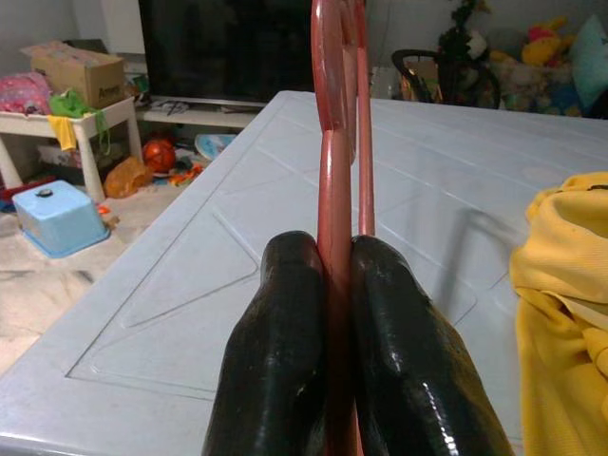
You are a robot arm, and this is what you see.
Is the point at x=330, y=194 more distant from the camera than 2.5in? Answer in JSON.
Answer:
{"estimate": true}
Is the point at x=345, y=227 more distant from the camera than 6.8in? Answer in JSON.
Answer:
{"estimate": false}
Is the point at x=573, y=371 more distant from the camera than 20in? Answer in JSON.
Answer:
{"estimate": false}
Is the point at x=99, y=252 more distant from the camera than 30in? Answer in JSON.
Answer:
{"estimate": true}
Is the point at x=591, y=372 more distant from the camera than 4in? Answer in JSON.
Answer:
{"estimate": true}
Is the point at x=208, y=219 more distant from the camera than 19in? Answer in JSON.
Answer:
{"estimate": false}
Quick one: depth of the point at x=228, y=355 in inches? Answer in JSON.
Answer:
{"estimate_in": 2.5}
